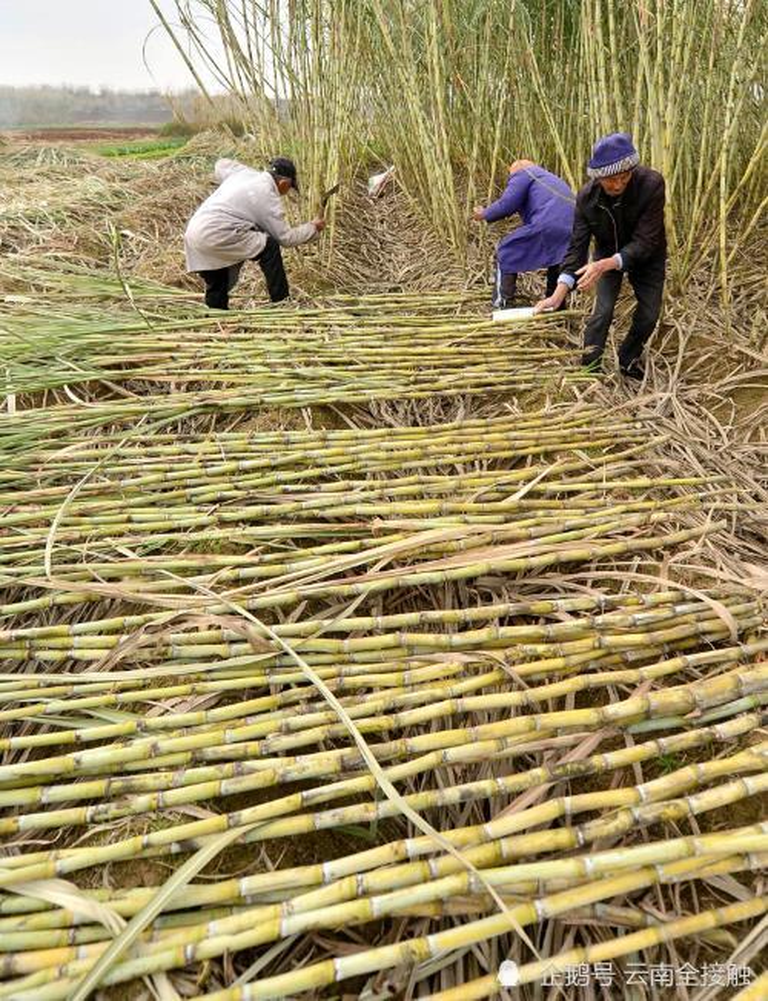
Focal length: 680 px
The black jacket sleeve at (x=647, y=229) width (m)? Digits only.
Answer: 0.18
How long is it, the black jacket sleeve at (x=647, y=229) (m)? Digits only.
Answer: 0.56
Does the width of the man in black jacket at (x=618, y=249) exceed 1.2 m? (Y/N)
Answer: N
Is the dark trousers at (x=639, y=320)'s width under 0.8 m? (Y/N)
Answer: Y
